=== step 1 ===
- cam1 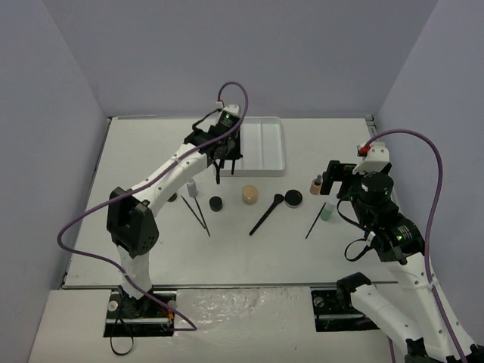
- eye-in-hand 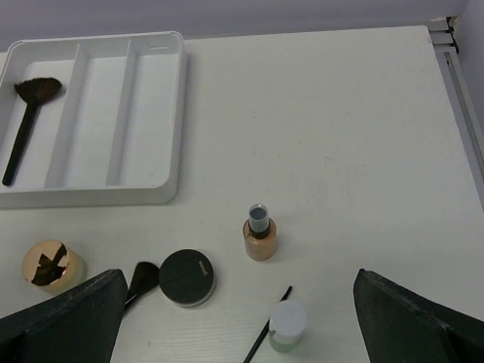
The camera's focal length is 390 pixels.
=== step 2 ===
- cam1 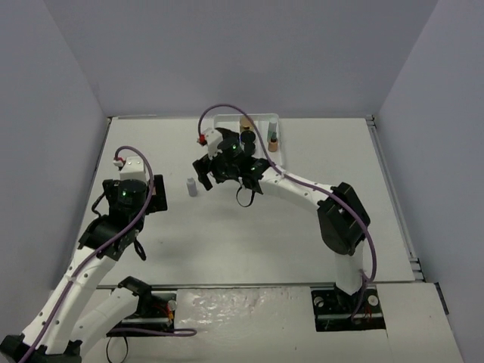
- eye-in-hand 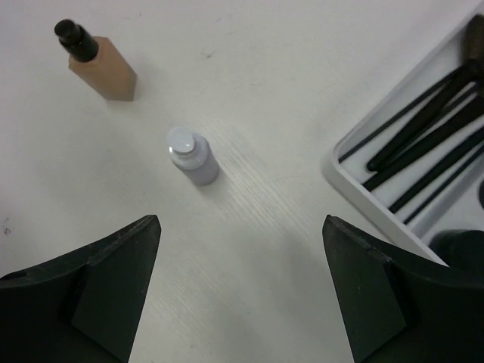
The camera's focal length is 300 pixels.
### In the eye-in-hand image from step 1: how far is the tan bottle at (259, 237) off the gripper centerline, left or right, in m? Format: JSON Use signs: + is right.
{"right_m": 0.022}

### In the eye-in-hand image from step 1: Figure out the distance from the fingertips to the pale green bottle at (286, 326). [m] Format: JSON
{"estimate_m": 0.176}

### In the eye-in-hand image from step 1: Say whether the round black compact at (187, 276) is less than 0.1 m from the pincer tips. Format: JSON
{"estimate": false}

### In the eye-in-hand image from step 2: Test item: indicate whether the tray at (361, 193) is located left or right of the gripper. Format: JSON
{"estimate": "right"}

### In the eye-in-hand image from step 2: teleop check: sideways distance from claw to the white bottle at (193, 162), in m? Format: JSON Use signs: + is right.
{"right_m": -0.033}

